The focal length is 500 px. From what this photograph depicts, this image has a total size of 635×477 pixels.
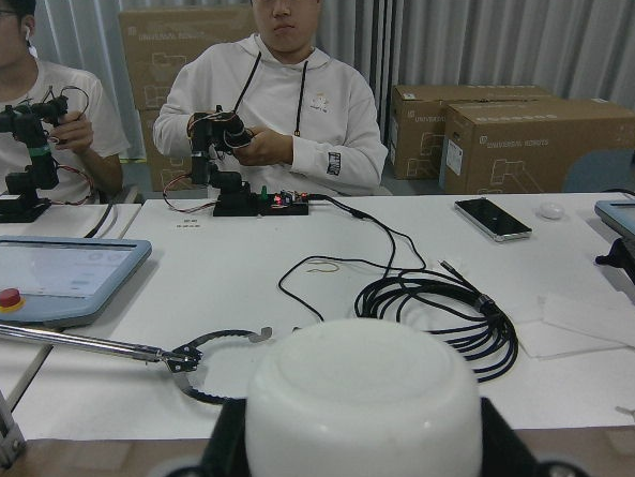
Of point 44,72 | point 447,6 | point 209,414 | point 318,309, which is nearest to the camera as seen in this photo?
point 209,414

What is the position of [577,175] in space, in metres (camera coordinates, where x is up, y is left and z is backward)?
(0.336, -1.383, -2.643)

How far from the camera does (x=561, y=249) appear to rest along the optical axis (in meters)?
0.902

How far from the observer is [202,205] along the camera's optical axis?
41.72 inches

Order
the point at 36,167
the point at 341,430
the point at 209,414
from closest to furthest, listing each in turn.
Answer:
the point at 341,430
the point at 209,414
the point at 36,167

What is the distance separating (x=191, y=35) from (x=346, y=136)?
1572 millimetres

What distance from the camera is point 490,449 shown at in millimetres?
128

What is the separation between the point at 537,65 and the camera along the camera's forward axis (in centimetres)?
316.8

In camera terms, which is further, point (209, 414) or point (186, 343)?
point (186, 343)

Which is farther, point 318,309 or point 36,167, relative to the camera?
point 36,167

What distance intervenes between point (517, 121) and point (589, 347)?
202.8 cm

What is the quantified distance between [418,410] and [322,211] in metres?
0.934

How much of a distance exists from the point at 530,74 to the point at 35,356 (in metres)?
3.302

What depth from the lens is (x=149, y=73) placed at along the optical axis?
2.606 meters

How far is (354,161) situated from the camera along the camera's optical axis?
1.309 m

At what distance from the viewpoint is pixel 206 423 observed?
22.44 inches

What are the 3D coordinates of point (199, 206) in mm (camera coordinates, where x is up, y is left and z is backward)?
(68, 250, -1060)

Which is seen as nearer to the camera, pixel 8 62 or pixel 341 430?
pixel 341 430

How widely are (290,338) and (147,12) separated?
2.733 meters

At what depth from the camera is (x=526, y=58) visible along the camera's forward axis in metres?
3.140

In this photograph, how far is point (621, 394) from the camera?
0.603 metres

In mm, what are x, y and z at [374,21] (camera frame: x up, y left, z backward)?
(1284, -337, -2963)

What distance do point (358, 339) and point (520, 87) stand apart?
3384 millimetres
